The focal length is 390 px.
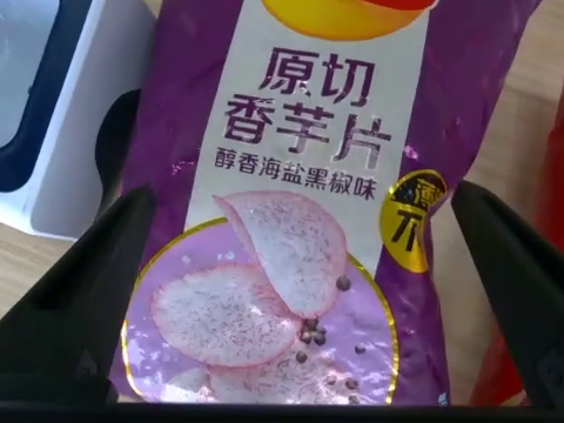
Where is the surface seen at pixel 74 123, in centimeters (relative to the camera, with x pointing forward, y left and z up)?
(15.1, 8.2, 3.5)

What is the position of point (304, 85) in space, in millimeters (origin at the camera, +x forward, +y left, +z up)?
(138, -8, 45)

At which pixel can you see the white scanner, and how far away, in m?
[9,106], 0.141 m

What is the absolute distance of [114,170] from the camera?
0.19 meters

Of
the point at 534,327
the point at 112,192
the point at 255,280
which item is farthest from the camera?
the point at 112,192

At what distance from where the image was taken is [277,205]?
0.13m

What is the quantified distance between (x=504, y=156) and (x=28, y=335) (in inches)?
8.65

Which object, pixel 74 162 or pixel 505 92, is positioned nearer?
pixel 74 162

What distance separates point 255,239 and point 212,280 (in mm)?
21

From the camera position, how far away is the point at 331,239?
133 millimetres

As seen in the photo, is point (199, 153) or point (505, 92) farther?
point (505, 92)

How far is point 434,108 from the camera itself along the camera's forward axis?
0.457 ft

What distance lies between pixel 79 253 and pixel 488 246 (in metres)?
0.10

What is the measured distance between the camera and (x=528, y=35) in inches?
8.29

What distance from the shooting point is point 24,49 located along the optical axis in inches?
5.50

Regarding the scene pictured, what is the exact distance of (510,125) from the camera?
20.7 centimetres

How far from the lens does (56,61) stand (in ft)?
0.46

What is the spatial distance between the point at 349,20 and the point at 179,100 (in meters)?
0.07
